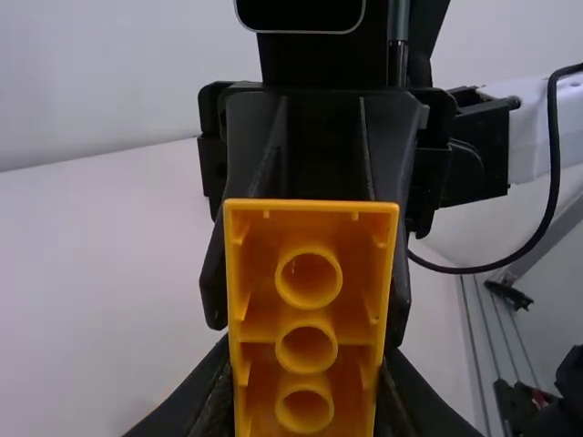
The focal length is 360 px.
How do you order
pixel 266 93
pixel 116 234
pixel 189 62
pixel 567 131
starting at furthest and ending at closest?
1. pixel 189 62
2. pixel 116 234
3. pixel 567 131
4. pixel 266 93

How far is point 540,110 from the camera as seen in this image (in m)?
0.203

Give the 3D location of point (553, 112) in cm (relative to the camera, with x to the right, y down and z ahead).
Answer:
(14.6, -6.3, 20.2)

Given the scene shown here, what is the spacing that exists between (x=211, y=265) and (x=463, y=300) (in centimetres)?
79.4

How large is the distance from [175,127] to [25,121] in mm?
293

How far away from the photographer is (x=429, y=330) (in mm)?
618

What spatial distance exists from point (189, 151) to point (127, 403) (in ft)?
1.664

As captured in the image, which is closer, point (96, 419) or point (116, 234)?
point (96, 419)

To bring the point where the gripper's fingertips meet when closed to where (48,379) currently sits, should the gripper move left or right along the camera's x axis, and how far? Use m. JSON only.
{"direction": "left", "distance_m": 0.194}

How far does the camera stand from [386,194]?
0.289ft

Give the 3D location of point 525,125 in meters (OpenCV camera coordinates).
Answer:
(0.131, -0.056, 0.205)

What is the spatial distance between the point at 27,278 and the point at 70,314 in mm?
55

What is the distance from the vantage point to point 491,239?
2.883 feet

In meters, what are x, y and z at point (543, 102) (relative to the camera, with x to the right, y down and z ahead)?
(0.141, -0.069, 0.203)

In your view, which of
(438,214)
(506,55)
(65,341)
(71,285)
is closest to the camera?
(65,341)

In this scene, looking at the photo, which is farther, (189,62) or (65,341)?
(189,62)

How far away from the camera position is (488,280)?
0.874 metres

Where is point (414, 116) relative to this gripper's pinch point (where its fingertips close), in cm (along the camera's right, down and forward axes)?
(3.6, -6.8, 1.8)

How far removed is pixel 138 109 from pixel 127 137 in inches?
2.09

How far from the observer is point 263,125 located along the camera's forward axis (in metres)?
0.111

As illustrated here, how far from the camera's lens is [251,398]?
0.083 meters

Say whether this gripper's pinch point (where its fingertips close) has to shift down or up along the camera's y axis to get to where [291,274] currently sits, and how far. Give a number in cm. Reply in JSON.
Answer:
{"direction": "up", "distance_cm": 2.3}

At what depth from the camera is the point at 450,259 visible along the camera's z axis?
0.933 meters

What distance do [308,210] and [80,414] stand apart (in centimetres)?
29.6

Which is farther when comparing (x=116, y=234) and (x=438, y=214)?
(x=438, y=214)

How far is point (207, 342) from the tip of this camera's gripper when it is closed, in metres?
0.307

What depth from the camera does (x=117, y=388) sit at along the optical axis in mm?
292
